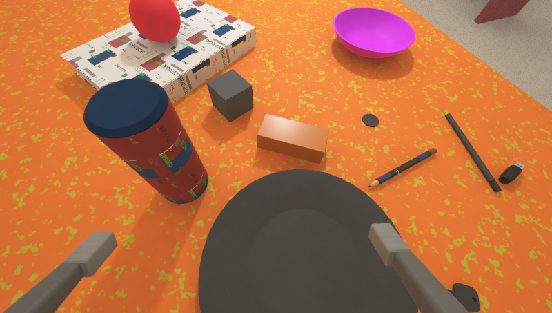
**Question:** Does the coin at column 370, row 120 sit beyond the 0.2 meters mark from the camera? (Y/N)
**Answer:** Y

**Question:** How far is the pen at column 472, row 153 to the can at column 148, row 137? Answer in a sentence.
**Answer:** The real-world distance between the pen at column 472, row 153 and the can at column 148, row 137 is approximately 0.373 meters.

**Question:** Quick one: depth of the block at column 292, row 138? Answer in a sentence.
**Answer:** The camera depth at the block at column 292, row 138 is 0.265 meters.

**Question:** what is distance of the pencil at column 403, row 167 to the camera
Answer in a sentence.
**Answer:** The distance from the camera to the pencil at column 403, row 167 is 0.274 meters.

